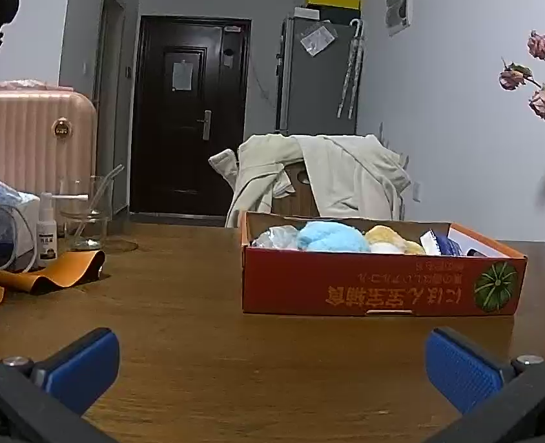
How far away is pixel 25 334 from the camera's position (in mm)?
382

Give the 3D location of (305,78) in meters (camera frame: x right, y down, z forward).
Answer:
(0.226, -0.992, 3.252)

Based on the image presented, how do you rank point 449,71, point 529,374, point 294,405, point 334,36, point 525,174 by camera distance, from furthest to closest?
point 334,36 → point 449,71 → point 525,174 → point 294,405 → point 529,374

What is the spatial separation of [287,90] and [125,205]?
243.5cm

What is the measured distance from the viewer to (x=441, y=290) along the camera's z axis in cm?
49.6

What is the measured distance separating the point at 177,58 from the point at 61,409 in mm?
5083

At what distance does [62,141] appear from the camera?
704mm

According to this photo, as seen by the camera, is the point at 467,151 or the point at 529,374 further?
the point at 467,151

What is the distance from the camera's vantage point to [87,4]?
299.1cm

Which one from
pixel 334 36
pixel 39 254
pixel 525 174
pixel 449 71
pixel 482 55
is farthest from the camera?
pixel 334 36

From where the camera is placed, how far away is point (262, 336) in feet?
1.436

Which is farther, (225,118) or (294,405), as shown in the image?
(225,118)

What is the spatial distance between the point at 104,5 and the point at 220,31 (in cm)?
149.1

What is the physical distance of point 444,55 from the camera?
189.8cm

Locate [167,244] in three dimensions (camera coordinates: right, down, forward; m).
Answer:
(-0.166, 0.036, 0.752)

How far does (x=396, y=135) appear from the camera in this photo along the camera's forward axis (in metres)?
2.522

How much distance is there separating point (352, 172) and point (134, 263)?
93.7 cm

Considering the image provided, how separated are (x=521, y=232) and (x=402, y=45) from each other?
1.483 m

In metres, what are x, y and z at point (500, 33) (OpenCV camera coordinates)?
(0.783, -0.645, 1.440)

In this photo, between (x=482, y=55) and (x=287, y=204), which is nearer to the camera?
(x=287, y=204)

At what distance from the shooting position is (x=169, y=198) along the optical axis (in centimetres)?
499.2

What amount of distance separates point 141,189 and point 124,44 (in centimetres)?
151.7

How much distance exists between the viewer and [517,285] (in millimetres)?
504
